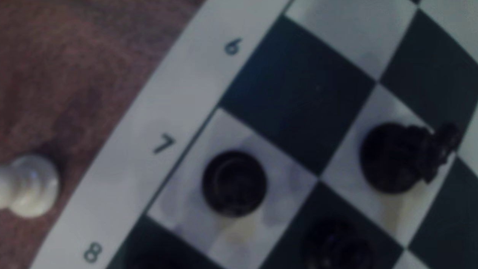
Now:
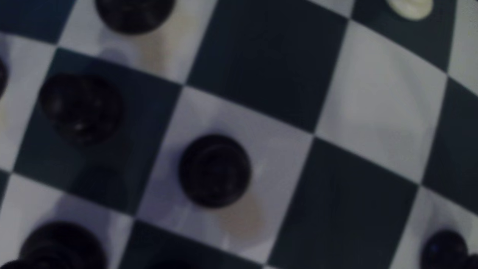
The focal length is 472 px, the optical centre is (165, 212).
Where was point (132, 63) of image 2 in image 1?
[376, 218]
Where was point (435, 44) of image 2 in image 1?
out of view
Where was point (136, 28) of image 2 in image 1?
[391, 192]
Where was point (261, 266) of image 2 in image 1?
out of view
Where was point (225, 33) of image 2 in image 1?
[443, 212]
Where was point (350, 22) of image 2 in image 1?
out of view
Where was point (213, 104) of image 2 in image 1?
out of view
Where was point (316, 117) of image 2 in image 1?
out of view
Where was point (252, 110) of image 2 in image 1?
out of view
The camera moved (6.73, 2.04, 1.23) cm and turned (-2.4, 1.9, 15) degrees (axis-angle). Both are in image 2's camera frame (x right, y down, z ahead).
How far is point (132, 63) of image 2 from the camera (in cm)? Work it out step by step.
Match in image 1: (376, 218)
Lens distortion: too large to triangulate
Depth ≈ 12.1 cm
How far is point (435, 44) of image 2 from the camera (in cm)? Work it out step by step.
Match in image 1: out of view, so can't triangulate
Depth ≈ 11.4 cm
